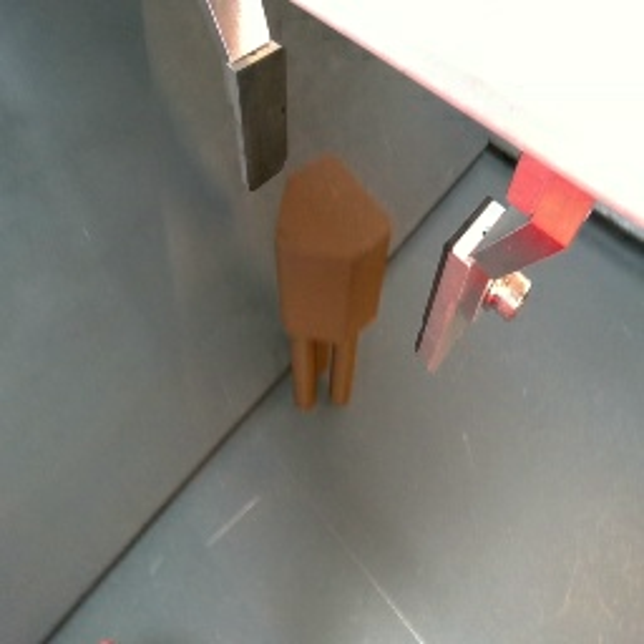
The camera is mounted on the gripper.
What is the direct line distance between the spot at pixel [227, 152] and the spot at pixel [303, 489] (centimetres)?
13.3 centimetres

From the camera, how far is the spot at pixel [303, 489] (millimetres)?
199 millimetres

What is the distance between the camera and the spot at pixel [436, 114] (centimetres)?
27.5 centimetres

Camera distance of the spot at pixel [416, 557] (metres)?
0.186 metres

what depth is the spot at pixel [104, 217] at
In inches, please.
6.6 inches

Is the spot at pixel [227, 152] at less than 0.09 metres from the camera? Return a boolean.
false

